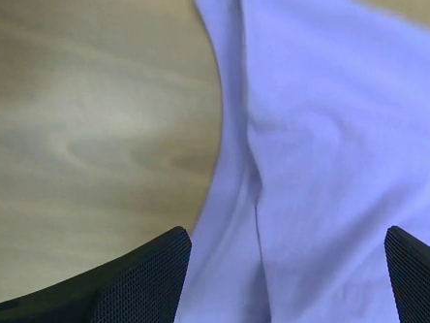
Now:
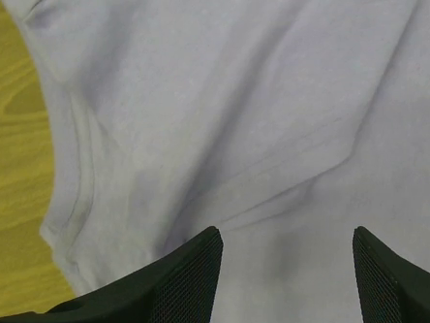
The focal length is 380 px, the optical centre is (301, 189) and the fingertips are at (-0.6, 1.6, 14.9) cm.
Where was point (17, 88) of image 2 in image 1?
[196, 153]
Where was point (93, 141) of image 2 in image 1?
[241, 224]
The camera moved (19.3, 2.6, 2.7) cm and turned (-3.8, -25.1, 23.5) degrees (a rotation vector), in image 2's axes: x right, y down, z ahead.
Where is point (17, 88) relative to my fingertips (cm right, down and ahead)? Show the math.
In image 1: (196, 153)
Lens distortion: small
With the camera's turn undone = (196, 153) rotated by (3.8, 25.1, -23.5) degrees = (350, 139)
Disparity in x = 350 − 17 = 333 px
Pixels from centre = 350 − 301 = 49 px
Depth = (focal length × move right − pixels from centre × move ahead) ÷ disparity = (380 × 19.3 − 49 × 2.7) ÷ 333 = (7334 − 132.3) ÷ 333 = 7201.7 ÷ 333 = 21.6 cm
Right of the camera ≈ -16.3 cm
Down from the camera ≈ -5.8 cm
From the fingertips = (right, down, depth) − fingertips = (-16.3, -5.8, 21.6) − (-0.6, 1.6, 14.9) = (-15.7, -7.4, 6.7) cm
Between the fingers? no
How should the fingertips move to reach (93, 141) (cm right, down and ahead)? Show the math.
In image 1: (241, 224)
Lens distortion: small
With the camera's turn undone = (241, 224) rotated by (3.8, 25.1, -23.5) degrees = (421, 186)
Disparity in x = 421 − 93 = 328 px
Pixels from centre = 421 − 301 = 120 px
Depth = (focal length × move right − pixels from centre × move ahead) ÷ disparity = (380 × 19.3 − 120 × 2.7) ÷ 328 = (7334 − 324) ÷ 328 = 7010 ÷ 328 = 21.4 cm
Right of the camera = (x − centre x) × depth ÷ focal length = (93 − 301) × 21.4 ÷ 380 = -11.7 cm
Down from the camera = (y − centre y) × depth ÷ focal length = (141 − 189) × 21.4 ÷ 380 = -2.7 cm
From the fingertips = (right, down, depth) − fingertips = (-11.7, -2.7, 21.4) − (-0.6, 1.6, 14.9) = (-11.1, -4.3, 6.5) cm
Between the fingers? no
